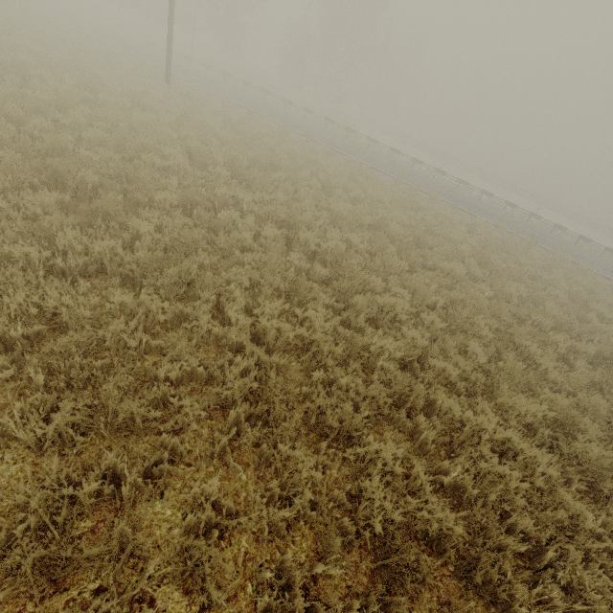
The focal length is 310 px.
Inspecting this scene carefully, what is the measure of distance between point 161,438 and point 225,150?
35.7 ft

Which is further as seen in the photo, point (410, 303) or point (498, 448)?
point (410, 303)

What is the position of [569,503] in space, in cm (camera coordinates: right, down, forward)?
(340, 254, 396)

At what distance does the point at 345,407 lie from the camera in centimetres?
371

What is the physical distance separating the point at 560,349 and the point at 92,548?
945 centimetres

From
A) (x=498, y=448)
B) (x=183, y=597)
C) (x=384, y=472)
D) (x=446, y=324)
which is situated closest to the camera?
(x=183, y=597)

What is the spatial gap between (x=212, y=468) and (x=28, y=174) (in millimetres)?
5988

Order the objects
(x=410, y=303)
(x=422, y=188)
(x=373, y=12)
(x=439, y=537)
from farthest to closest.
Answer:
1. (x=373, y=12)
2. (x=422, y=188)
3. (x=410, y=303)
4. (x=439, y=537)

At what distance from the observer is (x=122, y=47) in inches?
854

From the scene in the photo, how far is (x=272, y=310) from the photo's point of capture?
4801mm

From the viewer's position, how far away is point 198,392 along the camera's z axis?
12.6 feet

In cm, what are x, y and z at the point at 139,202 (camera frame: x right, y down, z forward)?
(-347, -216, 636)

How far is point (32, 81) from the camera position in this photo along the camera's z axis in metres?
8.79

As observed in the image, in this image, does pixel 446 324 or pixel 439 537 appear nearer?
pixel 439 537

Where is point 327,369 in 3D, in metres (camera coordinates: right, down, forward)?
(0.31, 0.96, 4.68)

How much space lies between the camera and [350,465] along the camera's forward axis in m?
3.79

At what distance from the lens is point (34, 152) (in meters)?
6.10

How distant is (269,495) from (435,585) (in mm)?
1907

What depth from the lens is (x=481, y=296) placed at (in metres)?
8.12

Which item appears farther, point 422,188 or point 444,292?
point 422,188
